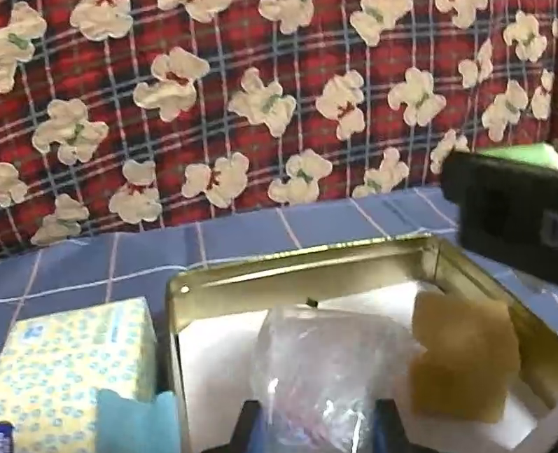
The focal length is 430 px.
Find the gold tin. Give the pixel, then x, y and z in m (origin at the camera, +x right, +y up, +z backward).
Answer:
[550, 354], at (0.150, -0.066, -0.194)

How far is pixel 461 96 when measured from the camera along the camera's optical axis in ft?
1.613

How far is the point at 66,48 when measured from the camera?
1.131 feet

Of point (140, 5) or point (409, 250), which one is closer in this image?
point (409, 250)

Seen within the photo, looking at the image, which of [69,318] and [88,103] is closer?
[69,318]

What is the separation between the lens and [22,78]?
0.340 metres

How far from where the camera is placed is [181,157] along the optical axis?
441 mm

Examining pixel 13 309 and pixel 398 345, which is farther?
pixel 13 309

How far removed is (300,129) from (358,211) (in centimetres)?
11.3

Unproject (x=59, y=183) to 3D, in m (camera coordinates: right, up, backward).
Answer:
(-0.227, 0.053, -0.404)

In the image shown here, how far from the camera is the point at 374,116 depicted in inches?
19.08

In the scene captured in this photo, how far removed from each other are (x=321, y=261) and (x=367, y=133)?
9.87 inches

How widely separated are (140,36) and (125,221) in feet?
0.658

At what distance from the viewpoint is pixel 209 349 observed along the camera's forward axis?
0.849 ft

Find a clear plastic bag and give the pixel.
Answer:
(323, 379)

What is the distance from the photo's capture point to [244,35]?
0.400 metres

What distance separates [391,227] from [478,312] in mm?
223

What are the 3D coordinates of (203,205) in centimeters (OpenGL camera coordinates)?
(-8.5, 2.5, -47.7)

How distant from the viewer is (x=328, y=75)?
0.450 m
